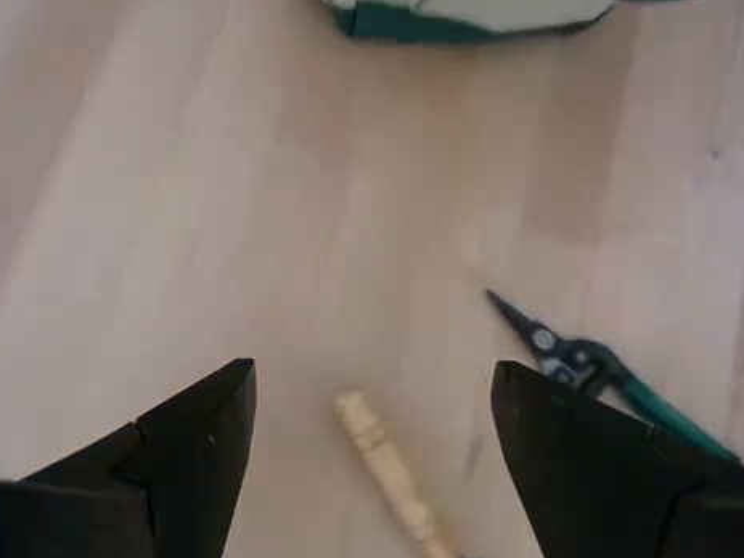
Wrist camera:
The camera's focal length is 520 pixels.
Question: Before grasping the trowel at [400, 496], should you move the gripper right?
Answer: Yes.

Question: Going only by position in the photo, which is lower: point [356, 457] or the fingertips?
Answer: Point [356, 457].

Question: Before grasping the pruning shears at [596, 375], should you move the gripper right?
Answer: Yes.

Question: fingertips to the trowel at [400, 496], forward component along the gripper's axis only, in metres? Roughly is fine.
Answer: Around 0.11 metres.

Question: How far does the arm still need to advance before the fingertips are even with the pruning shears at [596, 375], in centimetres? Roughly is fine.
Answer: Around 15 centimetres.

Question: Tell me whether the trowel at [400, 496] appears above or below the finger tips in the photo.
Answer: Below.

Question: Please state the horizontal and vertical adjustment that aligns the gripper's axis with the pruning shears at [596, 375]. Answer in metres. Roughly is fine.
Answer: Right by 0.14 metres, down by 0.08 metres.

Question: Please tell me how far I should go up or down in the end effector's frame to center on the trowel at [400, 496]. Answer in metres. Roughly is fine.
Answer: Down by 0.13 metres.

